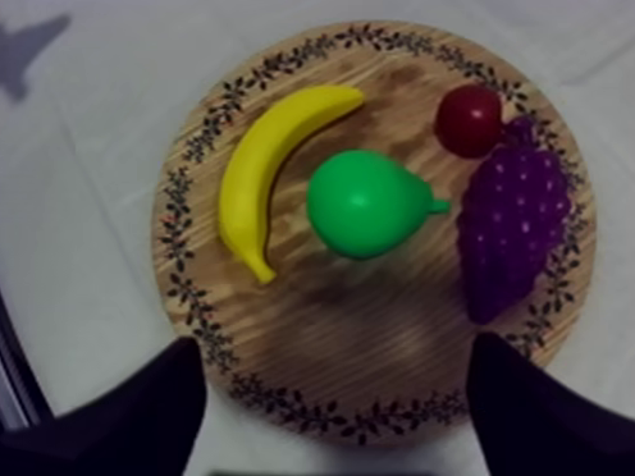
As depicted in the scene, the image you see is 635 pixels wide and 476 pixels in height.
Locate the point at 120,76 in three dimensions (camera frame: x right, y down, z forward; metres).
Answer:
(-0.174, -0.141, 0.396)

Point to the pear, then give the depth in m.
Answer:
(366, 202), 0.276 m

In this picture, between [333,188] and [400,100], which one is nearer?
[333,188]

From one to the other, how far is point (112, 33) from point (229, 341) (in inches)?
12.17

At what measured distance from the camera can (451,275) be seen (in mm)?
310

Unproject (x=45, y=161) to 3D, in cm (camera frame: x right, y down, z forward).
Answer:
(-23.8, -6.6, 38.4)

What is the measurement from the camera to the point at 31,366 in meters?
0.34

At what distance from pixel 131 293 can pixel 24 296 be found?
0.11 meters

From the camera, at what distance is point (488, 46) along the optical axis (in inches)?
14.08

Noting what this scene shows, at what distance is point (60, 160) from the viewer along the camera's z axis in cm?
38.2

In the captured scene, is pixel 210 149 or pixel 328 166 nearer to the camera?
pixel 328 166

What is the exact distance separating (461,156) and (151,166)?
0.23 m

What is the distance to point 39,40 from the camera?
0.43 m

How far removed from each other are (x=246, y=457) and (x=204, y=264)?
0.13 m

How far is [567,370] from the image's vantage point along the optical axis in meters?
0.28

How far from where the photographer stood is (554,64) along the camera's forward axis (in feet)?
1.13

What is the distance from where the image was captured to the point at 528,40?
354mm

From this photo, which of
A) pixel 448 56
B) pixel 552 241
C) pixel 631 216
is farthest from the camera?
pixel 448 56
